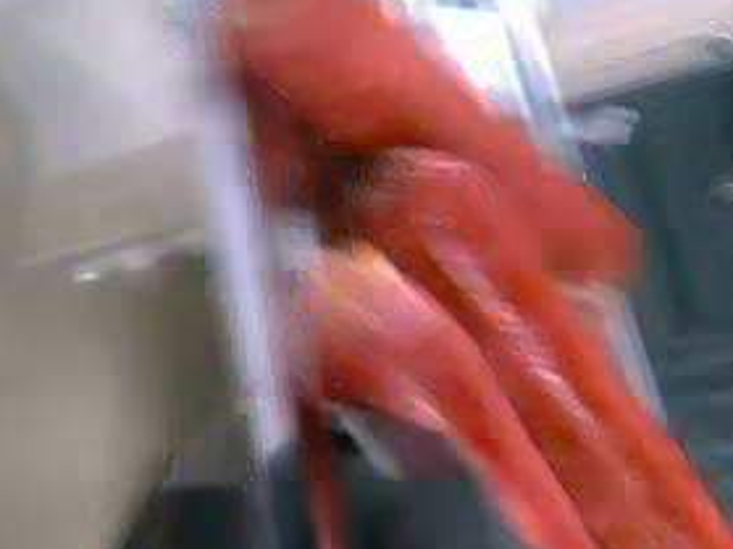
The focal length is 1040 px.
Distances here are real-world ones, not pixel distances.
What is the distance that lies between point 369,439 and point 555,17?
0.195 m

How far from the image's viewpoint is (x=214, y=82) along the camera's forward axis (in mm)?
111

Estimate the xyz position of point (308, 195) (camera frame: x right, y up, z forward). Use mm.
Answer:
(-7, 9, 121)

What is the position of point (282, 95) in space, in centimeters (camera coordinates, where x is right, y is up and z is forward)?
(-1.0, 2.0, 11.8)

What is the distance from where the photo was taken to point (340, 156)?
127mm

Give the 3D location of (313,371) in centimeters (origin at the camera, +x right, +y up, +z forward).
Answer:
(-0.6, -1.0, 10.6)

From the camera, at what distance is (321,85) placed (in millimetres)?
118

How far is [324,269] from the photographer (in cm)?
11.8

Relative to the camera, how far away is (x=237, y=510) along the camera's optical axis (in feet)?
0.245

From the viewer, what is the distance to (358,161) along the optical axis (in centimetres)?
12.7

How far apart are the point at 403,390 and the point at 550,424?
2.2 cm

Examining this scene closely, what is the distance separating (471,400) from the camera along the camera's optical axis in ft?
0.387

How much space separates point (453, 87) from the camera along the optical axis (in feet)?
0.431

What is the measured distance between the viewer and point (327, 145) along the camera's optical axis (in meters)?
0.126
